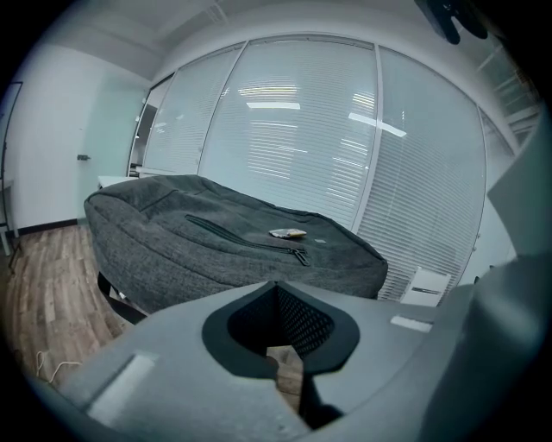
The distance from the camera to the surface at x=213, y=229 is 5.9 inches.
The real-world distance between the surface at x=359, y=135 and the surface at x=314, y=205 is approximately 18.6 inches.
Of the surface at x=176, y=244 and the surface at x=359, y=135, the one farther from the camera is the surface at x=359, y=135.
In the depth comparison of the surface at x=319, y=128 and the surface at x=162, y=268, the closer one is the surface at x=162, y=268.
